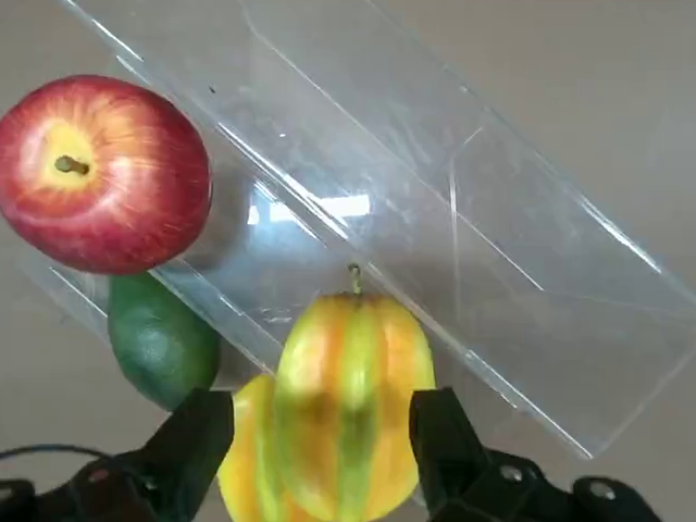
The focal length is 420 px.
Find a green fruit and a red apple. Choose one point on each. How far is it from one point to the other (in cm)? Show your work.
Green fruit: at (165, 347), depth ≈ 23.2 cm
Red apple: at (104, 173), depth ≈ 14.9 cm
Offset in the image plane ≈ 8.0 cm
Depth offset = 23.2 − 14.9 = 8.3 cm
Straight-line distance = √(offset in the image plane² + depth offset²) = √(8.0² + 8.3²) = 11.5 cm
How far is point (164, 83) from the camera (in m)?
0.303
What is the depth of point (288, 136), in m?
0.306
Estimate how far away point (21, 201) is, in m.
0.151
